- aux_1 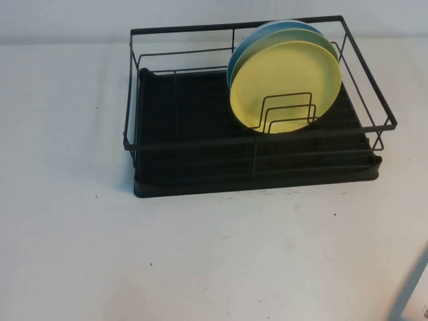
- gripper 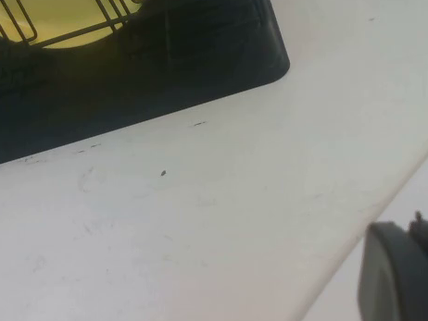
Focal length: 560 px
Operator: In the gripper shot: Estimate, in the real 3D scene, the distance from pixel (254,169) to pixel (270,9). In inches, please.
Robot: 6.0 in.
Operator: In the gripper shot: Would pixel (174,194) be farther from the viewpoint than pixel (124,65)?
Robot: No.
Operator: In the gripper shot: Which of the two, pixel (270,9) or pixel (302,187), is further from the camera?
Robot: Pixel (270,9).
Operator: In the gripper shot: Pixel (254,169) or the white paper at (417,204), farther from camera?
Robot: Pixel (254,169).
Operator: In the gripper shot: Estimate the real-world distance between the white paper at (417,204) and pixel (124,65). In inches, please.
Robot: 9.6 in.
